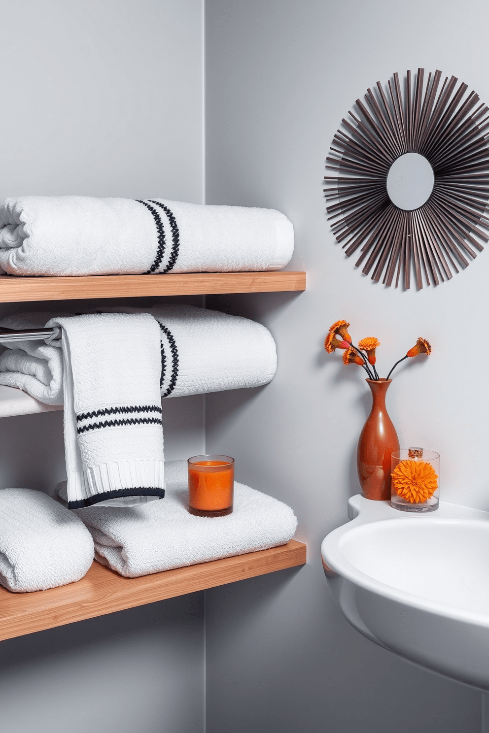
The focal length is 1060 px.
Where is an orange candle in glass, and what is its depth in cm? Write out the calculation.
Pixel: (210, 485)
Endpoints: (209, 516), (212, 455)
Apparent size = √((212 - 209)² + (516 - 455)²) = 61 px
Real size ≈ 10.3 cm
Depth = focal length × real size / apparent size = 1060 × 10.3 / 61 = 179.0 cm
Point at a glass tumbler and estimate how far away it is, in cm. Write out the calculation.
Pixel: (415, 480)
Endpoints: (415, 448), (416, 511)
Apparent size = √((416 - 415)² + (511 - 448)²) = 63 px
Real size ≈ 9.6 cm
Depth = focal length × real size / apparent size = 1060 × 9.6 / 63 = 161.5 cm
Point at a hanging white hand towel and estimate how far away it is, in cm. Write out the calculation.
Pixel: (111, 408)
Endpoints: (108, 313), (117, 502)
Apparent size = √((117 - 108)² + (502 - 313)²) = 189 px
Real size ≈ 28.8 cm
Depth = focal length × real size / apparent size = 1060 × 28.8 / 189 = 161.5 cm
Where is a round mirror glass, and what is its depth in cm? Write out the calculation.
Pixel: (410, 181)
Endpoints: (404, 210), (415, 152)
Apparent size = √((415 - 404)² + (210 - 152)²) = 59 px
Real size ≈ 9.2 cm
Depth = focal length × real size / apparent size = 1060 × 9.2 / 59 = 165.3 cm
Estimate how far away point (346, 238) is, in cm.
178.0
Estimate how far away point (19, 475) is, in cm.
191.1
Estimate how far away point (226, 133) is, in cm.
202.6
